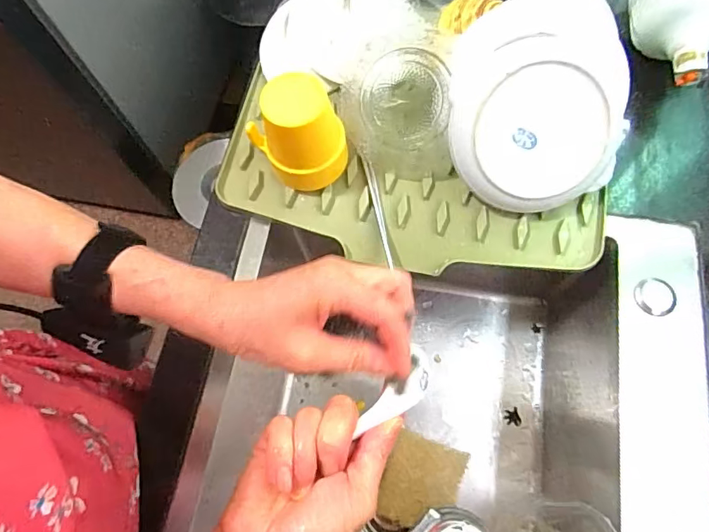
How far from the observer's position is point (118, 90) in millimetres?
1458

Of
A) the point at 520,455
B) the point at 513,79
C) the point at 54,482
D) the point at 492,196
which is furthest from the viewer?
the point at 520,455

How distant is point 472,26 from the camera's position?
46.2 cm

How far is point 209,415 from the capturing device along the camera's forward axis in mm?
579

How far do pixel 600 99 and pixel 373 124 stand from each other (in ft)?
0.677

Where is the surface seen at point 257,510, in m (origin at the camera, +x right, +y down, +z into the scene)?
(-0.056, 0.142, 0.277)

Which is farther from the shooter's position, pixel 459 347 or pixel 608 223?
pixel 459 347

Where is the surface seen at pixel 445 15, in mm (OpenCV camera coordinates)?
(92, -251, 480)

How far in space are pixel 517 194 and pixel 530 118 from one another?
0.222ft

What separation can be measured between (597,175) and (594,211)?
4.1 centimetres

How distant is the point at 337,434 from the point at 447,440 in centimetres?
34.5

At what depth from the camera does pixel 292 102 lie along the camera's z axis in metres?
0.420

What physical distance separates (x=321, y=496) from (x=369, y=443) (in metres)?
0.043

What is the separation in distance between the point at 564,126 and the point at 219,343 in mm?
347

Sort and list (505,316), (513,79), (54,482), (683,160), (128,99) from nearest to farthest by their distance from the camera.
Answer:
(54,482)
(513,79)
(683,160)
(505,316)
(128,99)

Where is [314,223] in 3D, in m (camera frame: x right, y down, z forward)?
(-0.041, -0.044, 0.496)

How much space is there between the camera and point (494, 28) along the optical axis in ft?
1.465

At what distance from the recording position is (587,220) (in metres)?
0.475

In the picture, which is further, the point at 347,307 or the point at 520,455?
the point at 520,455

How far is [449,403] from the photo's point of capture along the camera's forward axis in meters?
0.607

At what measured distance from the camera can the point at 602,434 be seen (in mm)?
552

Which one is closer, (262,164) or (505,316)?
(262,164)

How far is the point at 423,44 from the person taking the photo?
44.8cm
